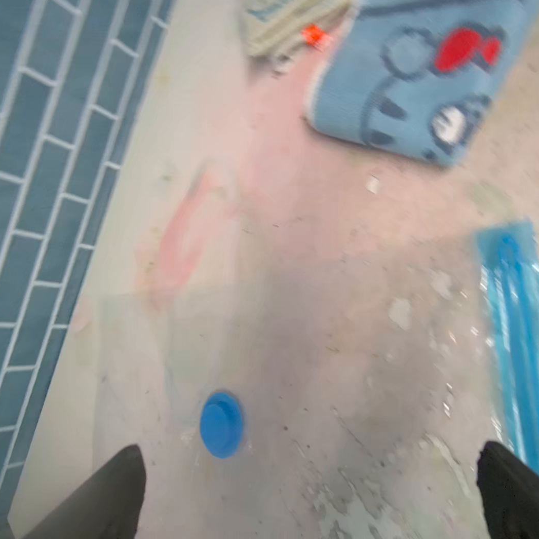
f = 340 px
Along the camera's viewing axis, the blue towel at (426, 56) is 256 millimetres out.
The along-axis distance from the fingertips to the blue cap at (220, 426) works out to 152 millimetres.
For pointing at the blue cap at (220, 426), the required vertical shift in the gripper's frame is down.
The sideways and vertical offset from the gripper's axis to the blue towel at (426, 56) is 86 millimetres right and 93 millimetres up.
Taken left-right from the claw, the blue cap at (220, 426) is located 82 millimetres left.
